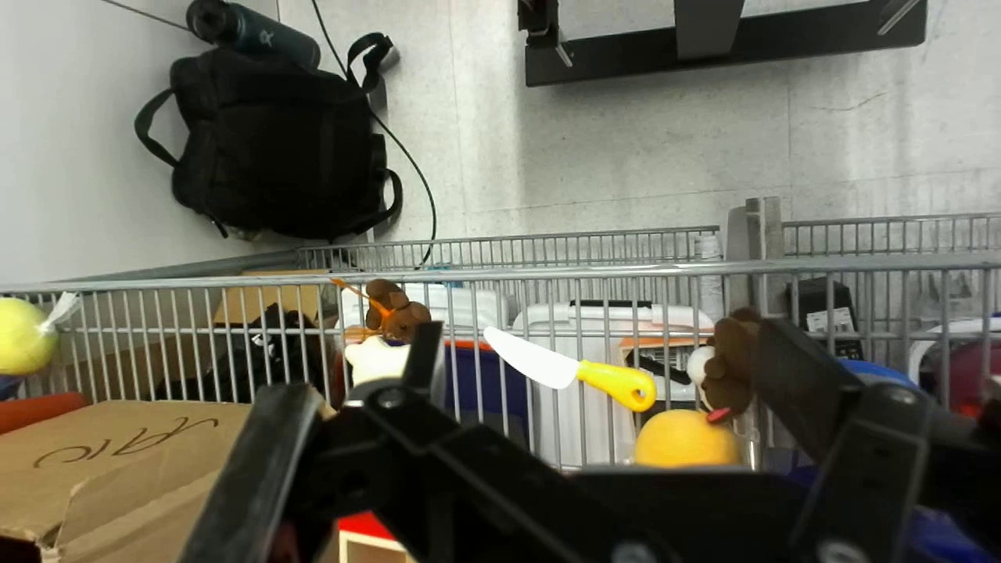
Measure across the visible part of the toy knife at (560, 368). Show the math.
Actual span ~ 12.2 cm
Edges: (493, 349), (655, 396)
Apparent span = sqrt((655 - 493)**2 + (396 - 349)**2) = 169 px
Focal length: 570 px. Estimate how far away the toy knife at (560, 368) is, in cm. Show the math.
Distance = focal length * actual span / apparent span = 570 * 12.2 / 169 = 41.1 cm
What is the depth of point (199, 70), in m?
0.887
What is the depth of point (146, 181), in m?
0.913
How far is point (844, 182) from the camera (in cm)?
98.3
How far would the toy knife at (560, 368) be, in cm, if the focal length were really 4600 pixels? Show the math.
Distance = focal length * actual span / apparent span = 4600 * 12.2 / 169 = 332.1 cm
